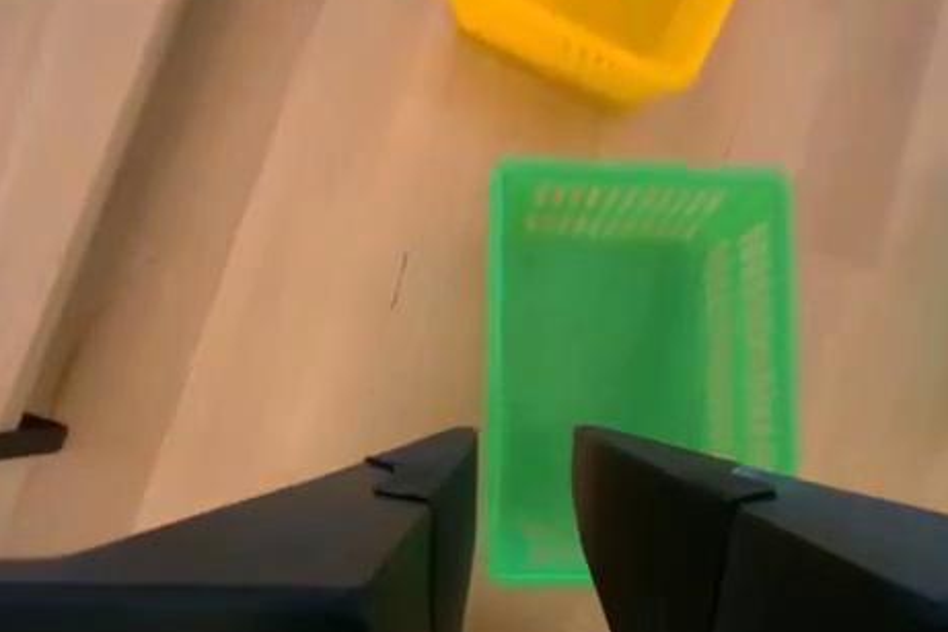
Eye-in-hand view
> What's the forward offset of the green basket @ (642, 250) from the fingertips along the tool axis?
Something like 20.5 cm.
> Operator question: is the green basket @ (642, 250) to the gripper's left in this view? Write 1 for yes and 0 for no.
0
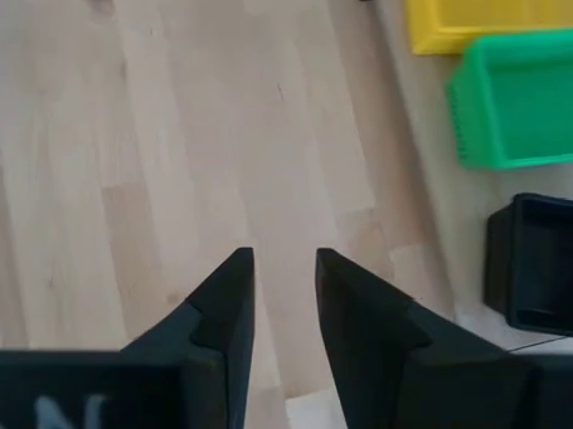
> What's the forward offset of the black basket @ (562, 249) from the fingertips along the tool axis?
Something like 26.9 cm.
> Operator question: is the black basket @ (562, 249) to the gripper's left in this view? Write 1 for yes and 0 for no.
0
